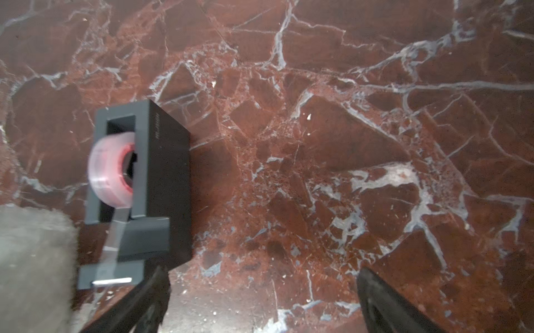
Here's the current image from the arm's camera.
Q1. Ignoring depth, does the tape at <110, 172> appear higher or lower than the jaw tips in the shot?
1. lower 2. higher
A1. 2.

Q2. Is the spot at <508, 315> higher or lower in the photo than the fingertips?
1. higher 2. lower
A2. 2.

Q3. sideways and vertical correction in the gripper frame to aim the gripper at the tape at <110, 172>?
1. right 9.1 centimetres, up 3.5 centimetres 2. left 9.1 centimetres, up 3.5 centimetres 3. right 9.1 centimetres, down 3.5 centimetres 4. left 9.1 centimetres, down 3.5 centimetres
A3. 2.

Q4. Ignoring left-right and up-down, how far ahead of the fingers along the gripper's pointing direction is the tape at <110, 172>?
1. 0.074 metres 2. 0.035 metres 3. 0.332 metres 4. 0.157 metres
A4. 2.

